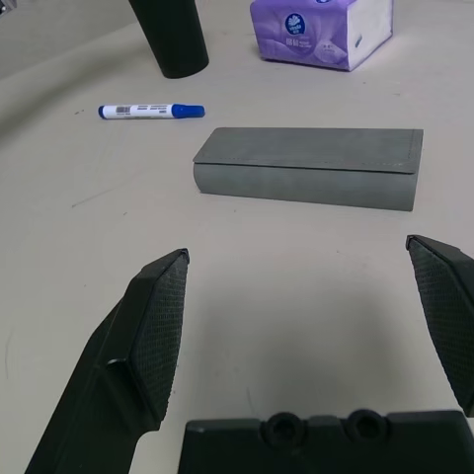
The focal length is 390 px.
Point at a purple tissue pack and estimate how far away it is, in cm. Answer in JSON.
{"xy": [327, 34], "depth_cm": 37.1}
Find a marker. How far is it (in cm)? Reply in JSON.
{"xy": [167, 111], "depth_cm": 38.9}
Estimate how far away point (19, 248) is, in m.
0.297
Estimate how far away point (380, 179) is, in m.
0.235
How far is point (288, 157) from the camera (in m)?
0.262
